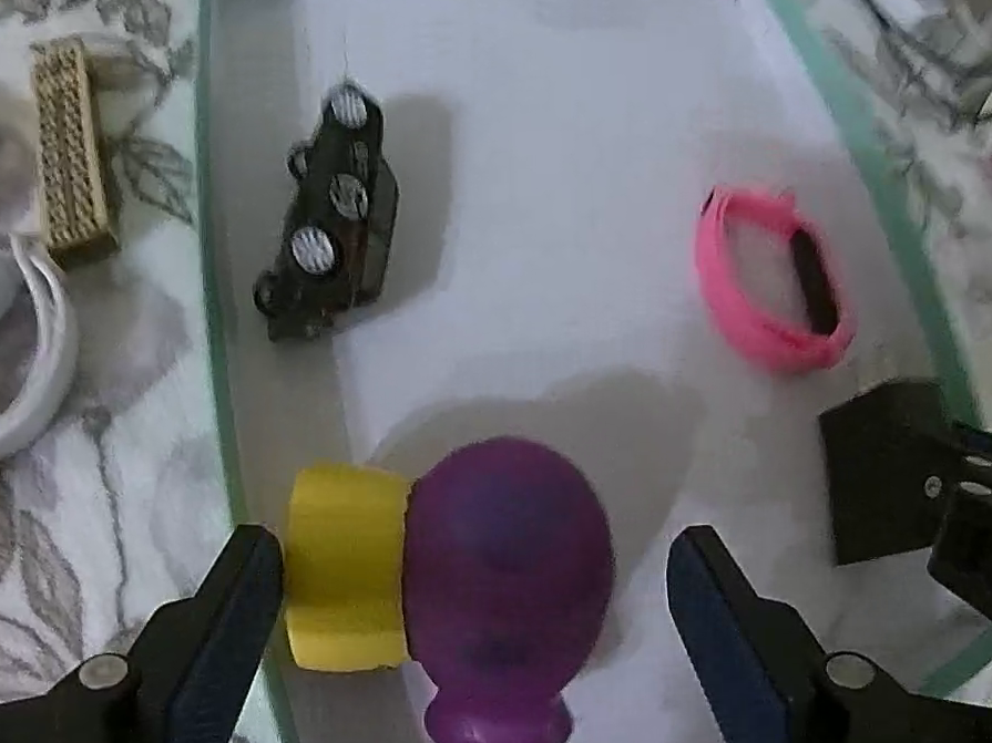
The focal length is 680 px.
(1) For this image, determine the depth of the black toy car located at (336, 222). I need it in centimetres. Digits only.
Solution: 16.4
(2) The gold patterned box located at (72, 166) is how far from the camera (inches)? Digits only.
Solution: 6.9
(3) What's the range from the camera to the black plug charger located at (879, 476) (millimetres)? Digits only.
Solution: 177
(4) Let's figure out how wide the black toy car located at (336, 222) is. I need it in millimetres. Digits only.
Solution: 28
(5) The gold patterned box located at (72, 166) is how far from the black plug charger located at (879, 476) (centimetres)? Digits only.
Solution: 26.1
